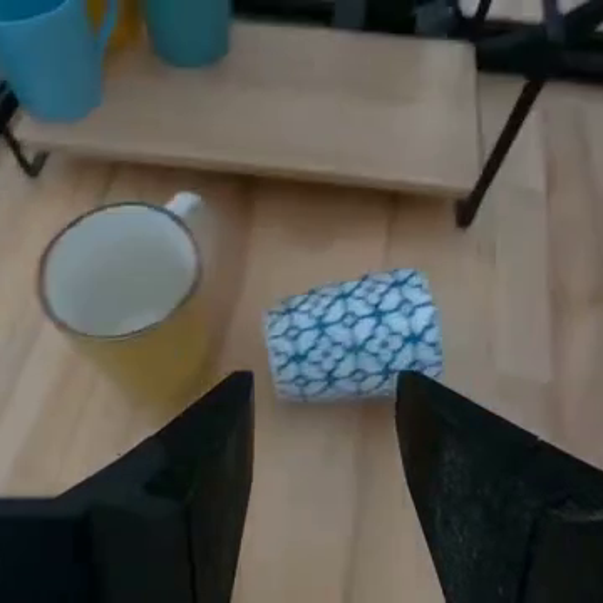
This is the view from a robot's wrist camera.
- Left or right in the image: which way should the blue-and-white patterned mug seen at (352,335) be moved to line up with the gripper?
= left
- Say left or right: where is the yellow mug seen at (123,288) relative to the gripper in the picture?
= left
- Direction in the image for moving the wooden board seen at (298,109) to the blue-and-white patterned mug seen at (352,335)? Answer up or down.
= down
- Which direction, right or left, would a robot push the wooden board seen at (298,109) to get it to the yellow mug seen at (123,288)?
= left
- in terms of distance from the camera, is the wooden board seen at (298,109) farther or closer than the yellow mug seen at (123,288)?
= farther
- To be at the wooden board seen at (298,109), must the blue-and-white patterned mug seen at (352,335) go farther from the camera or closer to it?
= farther
